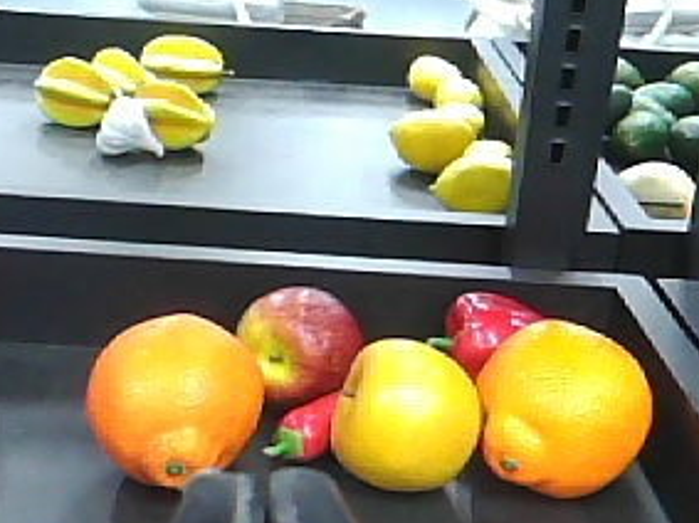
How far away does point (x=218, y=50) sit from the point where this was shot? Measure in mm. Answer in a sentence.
I'd say 1560 mm.
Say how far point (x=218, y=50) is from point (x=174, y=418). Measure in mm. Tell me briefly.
Best guess: 998 mm.
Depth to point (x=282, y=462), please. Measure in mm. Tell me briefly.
699 mm.
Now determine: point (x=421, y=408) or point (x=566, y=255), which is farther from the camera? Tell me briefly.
point (x=566, y=255)
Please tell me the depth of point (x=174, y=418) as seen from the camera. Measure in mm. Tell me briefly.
About 630 mm.
